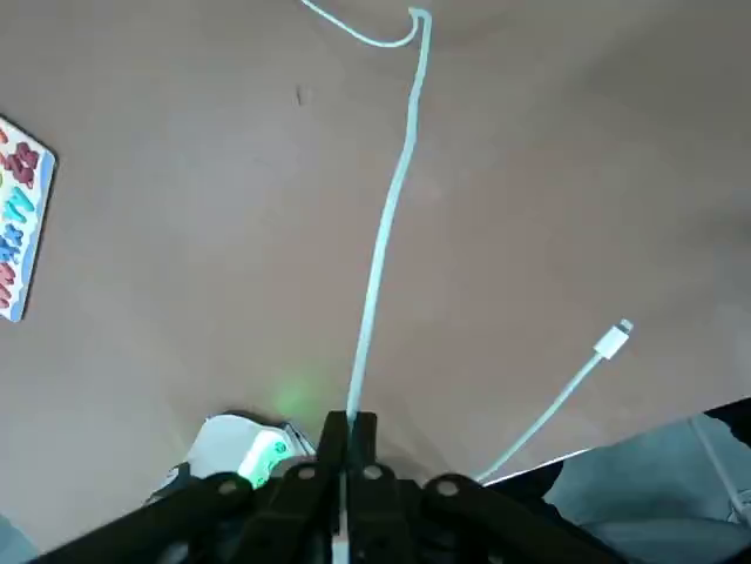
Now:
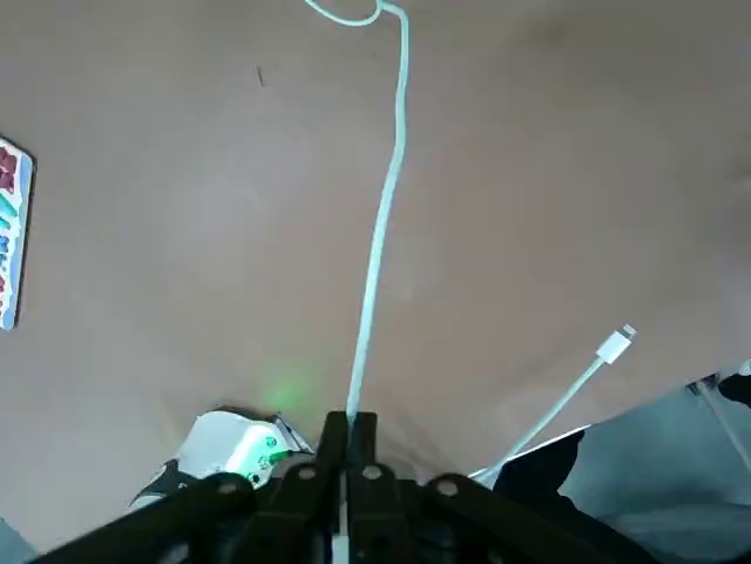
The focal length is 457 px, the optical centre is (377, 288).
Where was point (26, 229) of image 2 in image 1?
[42, 224]
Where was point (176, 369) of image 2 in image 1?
[188, 371]
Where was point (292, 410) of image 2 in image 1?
[301, 417]
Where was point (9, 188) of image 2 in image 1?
[29, 183]
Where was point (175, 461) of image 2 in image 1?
[186, 465]
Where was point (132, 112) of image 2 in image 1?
[162, 118]
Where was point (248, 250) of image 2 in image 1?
[271, 262]
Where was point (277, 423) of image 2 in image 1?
[286, 429]
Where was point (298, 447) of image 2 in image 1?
[305, 452]
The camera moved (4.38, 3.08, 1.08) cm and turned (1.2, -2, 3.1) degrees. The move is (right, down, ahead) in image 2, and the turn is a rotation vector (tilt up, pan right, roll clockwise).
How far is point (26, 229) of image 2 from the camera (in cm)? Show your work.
In image 1: (42, 224)
Lens distortion: small
Corrected for the turn = (42, 224) rotated by (-1.2, 2, -3.1) degrees = (64, 252)
Disparity in x = 64 − 26 = 38 px
Pixels from centre = 64 − 377 = -313 px
Depth = (focal length × move right − pixels from centre × move ahead) ÷ disparity = (457 × 4.38 − (-313) × 1.08) ÷ 38 = (2001.66 − (-338.04)) ÷ 38 = 2339.7 ÷ 38 = 61.6 cm
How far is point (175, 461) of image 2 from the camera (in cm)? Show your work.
In image 1: (186, 465)
Lens distortion: small
Corrected for the turn = (186, 465) rotated by (-1.2, 2, -3.1) degrees = (213, 483)
Disparity in x = 213 − 175 = 38 px
Pixels from centre = 213 − 377 = -164 px
Depth = (focal length × move right − pixels from centre × move ahead) ÷ disparity = (457 × 4.38 − (-164) × 1.08) ÷ 38 = (2001.66 − (-177.12)) ÷ 38 = 2178.78 ÷ 38 = 57.3 cm
